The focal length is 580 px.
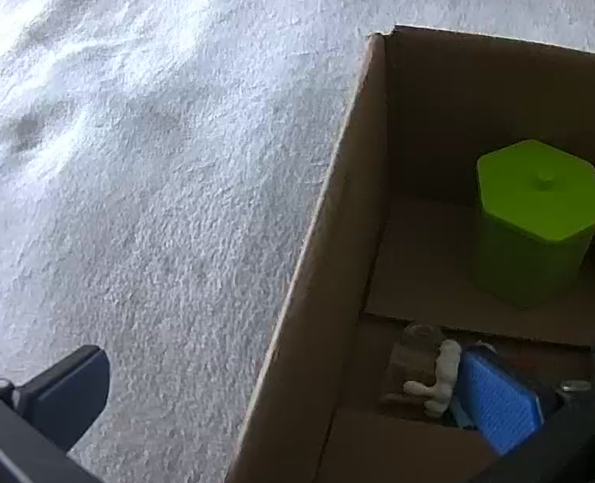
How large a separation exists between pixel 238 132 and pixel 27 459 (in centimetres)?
26.1

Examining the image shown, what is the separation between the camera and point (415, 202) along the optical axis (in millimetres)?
246

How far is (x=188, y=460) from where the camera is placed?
198 millimetres

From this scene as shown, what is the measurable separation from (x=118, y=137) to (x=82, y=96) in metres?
0.07

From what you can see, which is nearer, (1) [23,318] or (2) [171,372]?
(2) [171,372]

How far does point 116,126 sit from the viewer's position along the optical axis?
13.34 inches

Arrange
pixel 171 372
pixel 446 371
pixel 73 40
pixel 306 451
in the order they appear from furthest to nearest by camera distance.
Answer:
pixel 73 40
pixel 171 372
pixel 446 371
pixel 306 451

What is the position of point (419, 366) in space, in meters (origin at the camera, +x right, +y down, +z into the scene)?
(0.041, 0.042, 0.188)

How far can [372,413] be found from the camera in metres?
0.19

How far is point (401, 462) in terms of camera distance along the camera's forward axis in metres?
0.18

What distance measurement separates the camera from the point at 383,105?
206mm

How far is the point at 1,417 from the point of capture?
0.08 meters

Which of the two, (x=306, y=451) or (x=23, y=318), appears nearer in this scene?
(x=306, y=451)

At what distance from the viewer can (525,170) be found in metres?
0.20

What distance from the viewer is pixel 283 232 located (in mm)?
262

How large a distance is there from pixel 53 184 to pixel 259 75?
14.4 cm

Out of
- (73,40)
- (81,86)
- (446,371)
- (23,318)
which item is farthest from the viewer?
(73,40)

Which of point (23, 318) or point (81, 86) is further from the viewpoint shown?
point (81, 86)

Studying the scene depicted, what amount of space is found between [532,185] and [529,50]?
4.7cm

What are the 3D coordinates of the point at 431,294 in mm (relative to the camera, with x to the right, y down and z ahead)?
(52, 20, 219)

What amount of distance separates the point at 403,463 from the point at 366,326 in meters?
0.06

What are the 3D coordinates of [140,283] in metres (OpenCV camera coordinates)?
(-0.070, 0.019, 0.254)

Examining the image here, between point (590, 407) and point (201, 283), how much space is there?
18.8cm
